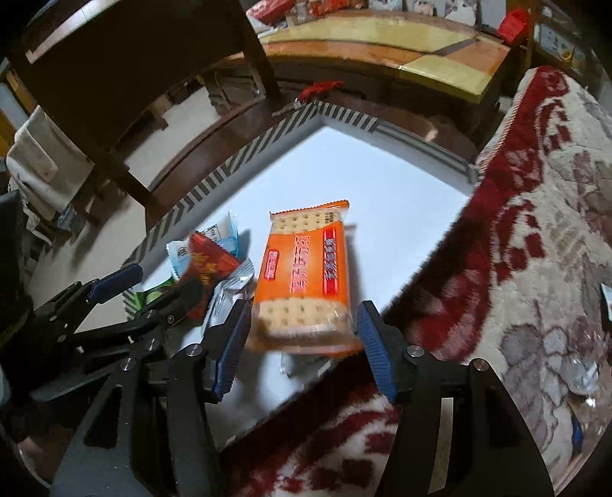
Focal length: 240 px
the orange cracker pack span across (cm): 5.8
depth reading for the orange cracker pack (cm): 14.6
